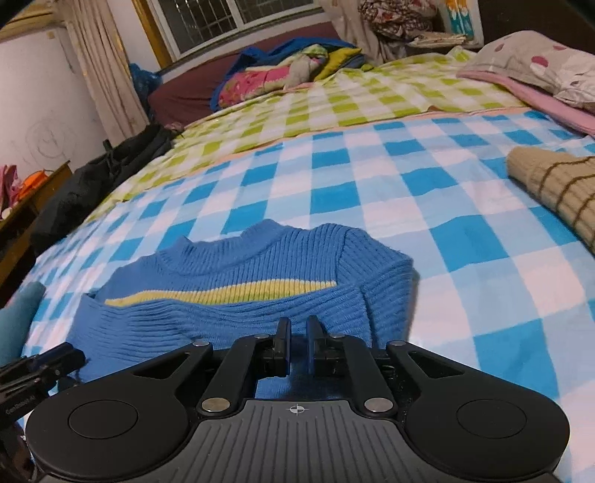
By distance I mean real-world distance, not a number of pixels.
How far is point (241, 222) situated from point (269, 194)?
58 mm

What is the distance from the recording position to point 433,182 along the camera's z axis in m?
0.274

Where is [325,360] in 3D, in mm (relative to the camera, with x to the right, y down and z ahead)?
(9, 34, 86)

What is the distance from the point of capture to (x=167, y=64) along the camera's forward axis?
70.33 inches

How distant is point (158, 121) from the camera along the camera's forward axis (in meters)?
1.938

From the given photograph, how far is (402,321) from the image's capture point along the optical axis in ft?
0.507

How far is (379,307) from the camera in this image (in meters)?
0.162

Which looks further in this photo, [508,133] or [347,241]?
[508,133]

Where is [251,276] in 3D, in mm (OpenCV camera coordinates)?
(-39, 18, 231)

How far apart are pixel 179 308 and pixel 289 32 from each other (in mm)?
2073

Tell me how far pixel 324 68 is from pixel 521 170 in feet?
5.105

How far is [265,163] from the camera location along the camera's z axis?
442 mm

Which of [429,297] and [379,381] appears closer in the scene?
[379,381]

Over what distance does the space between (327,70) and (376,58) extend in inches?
16.84

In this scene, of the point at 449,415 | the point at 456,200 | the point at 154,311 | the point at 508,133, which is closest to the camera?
the point at 449,415

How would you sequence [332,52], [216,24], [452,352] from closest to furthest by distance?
[452,352]
[332,52]
[216,24]

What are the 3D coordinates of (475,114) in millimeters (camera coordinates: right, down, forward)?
(346, -276, 408)

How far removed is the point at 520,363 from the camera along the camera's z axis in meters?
0.119

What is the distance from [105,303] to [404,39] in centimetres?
192.2

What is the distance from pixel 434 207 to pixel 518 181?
12.0cm

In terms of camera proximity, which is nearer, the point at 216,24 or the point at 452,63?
the point at 452,63

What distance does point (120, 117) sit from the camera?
5.711 feet

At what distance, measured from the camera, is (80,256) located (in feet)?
1.462
